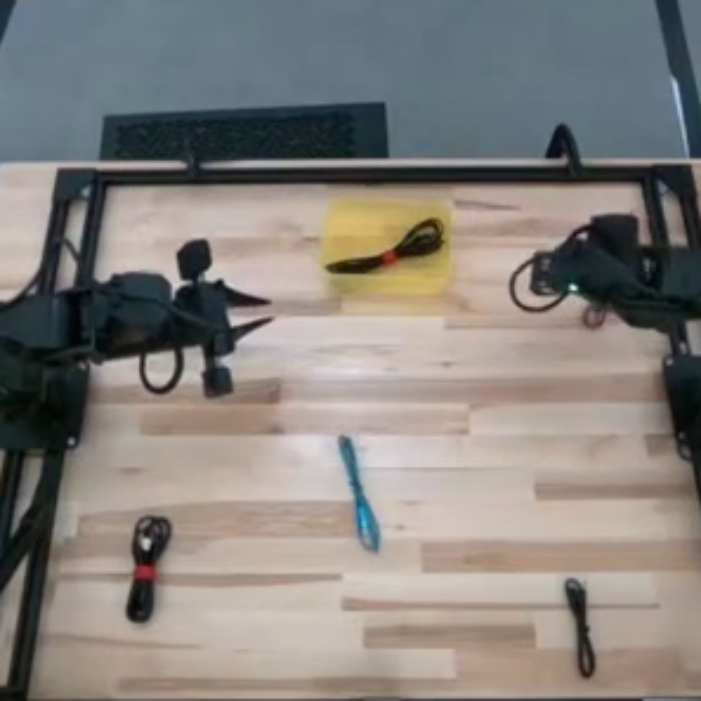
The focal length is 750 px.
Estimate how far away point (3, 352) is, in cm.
89.6
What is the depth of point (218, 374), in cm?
86.5
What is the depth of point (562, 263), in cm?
85.0
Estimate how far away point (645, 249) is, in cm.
83.1
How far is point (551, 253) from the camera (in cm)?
93.8
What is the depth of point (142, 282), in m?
0.78
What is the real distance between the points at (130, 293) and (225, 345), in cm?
15.2
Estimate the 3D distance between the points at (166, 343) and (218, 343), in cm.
6.1
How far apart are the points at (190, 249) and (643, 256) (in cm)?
51.4
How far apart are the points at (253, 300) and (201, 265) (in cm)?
8.3
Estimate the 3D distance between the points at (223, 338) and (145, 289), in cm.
13.8
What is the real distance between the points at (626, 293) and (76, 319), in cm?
59.4
